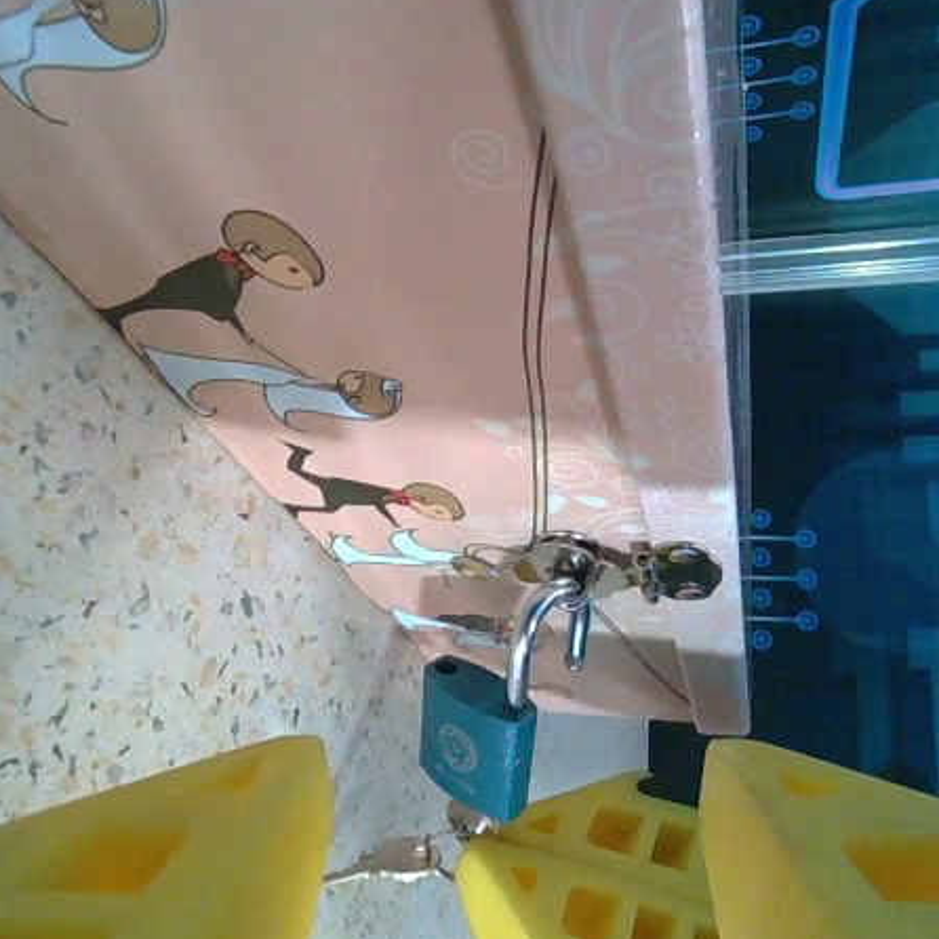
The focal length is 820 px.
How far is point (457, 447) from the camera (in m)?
0.125
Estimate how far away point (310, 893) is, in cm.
8.7
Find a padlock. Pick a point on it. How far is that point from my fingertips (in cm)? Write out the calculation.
Where the fingertips would meet: at (514, 780), depth ≈ 9.3 cm
Padlock: at (476, 742), depth ≈ 15.5 cm
Ahead = object depth − fingertip depth = 15.5 − 9.3 = 6.2 cm
Right of the fingertips ≈ -0.6 cm
Down from the fingertips ≈ 1.6 cm
Straight-line distance = √(ahead² + right² + down²) = √(6.2² + (-0.6)² + 1.6²) = 6.4 cm
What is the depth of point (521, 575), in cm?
16.2
